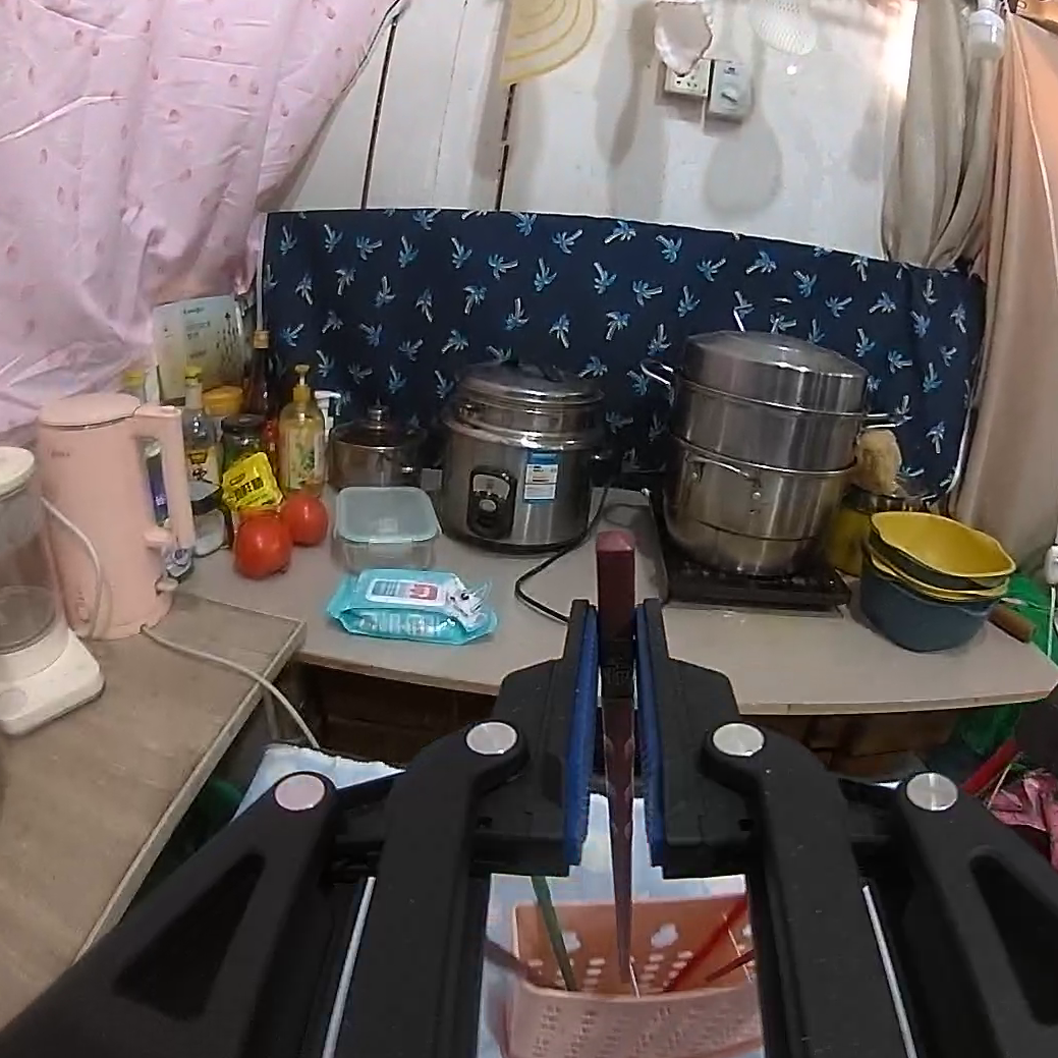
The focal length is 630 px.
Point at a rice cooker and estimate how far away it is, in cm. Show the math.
Position in the image: (518, 465)
Edges: (444, 446), (590, 469)
Size in pixels = √((590 − 444)² + (469 − 446)²) = 148 px
Actual size ≈ 22.2 cm
Distance from the camera = focal length × actual size ÷ size in pixels = 630 × 22.2 ÷ 148 = 94.5 cm
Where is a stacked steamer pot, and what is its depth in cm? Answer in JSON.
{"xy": [768, 455], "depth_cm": 81.9}
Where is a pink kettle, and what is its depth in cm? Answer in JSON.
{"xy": [106, 506], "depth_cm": 47.6}
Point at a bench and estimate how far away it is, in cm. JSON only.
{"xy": [819, 669], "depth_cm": 73.5}
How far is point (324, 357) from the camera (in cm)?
115.0
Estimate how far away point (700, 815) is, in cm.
6.8
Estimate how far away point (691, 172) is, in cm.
115.7
